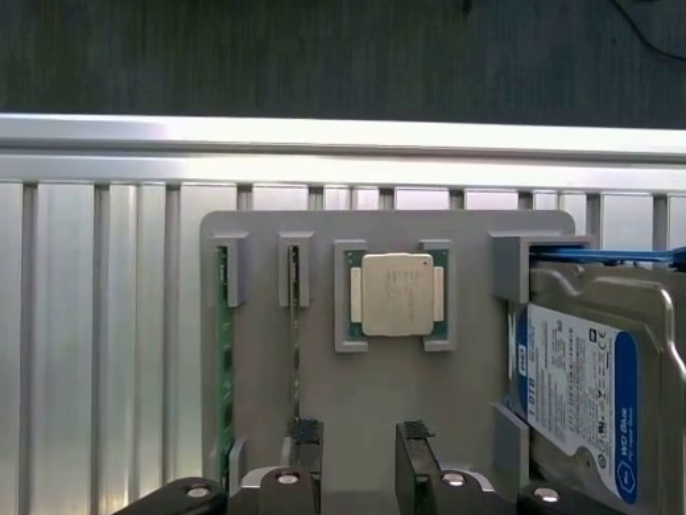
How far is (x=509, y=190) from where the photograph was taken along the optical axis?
298mm

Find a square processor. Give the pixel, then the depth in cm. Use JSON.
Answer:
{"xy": [395, 293], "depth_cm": 27.3}

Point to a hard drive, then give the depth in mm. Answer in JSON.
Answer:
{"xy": [592, 383], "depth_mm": 200}

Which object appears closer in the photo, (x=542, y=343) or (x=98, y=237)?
(x=542, y=343)

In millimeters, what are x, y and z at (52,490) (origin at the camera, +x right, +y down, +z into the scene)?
(-162, 130, 288)

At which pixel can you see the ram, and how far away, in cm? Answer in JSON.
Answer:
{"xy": [297, 342], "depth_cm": 28.2}

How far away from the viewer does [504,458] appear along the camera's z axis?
0.907ft

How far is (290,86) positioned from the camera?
1.123 meters

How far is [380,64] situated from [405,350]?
38.44 inches

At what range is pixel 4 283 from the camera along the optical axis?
0.283 metres

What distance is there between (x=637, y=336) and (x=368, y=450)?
0.164 metres

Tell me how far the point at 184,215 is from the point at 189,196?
11 millimetres

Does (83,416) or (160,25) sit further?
(160,25)

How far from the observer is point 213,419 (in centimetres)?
28.7

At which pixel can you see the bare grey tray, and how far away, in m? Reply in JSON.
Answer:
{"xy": [467, 355], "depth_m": 0.290}

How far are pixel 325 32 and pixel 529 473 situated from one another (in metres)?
1.065

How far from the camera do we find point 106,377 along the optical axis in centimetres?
28.9

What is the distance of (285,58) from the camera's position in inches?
44.17

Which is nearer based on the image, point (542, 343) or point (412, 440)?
point (412, 440)

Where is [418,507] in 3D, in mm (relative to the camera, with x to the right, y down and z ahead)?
(15, 51, 106)

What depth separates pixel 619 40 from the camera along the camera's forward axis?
46.41 inches
